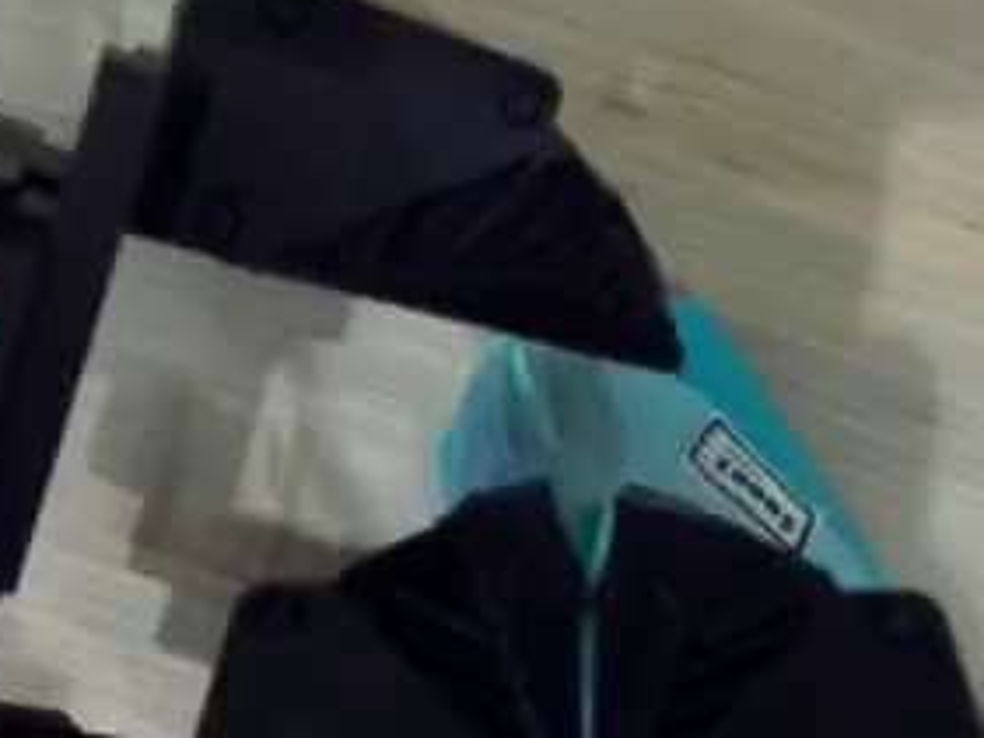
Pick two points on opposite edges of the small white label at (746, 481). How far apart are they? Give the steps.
Real size ≈ 3.3 cm
Opposite edges: (699, 434), (808, 543)
Apparent size = sqrt((808 - 699)^2 + (543 - 434)^2) = 154 px
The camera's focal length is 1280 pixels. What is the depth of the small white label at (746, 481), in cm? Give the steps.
Depth = focal length * real size / apparent size = 1280 * 3.3 / 154 = 27.4 cm
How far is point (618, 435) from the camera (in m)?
0.263
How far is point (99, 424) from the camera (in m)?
0.325
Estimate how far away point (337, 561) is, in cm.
33.0
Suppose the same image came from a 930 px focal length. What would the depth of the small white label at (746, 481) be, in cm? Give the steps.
Depth = focal length * real size / apparent size = 930 * 3.3 / 154 = 19.9 cm
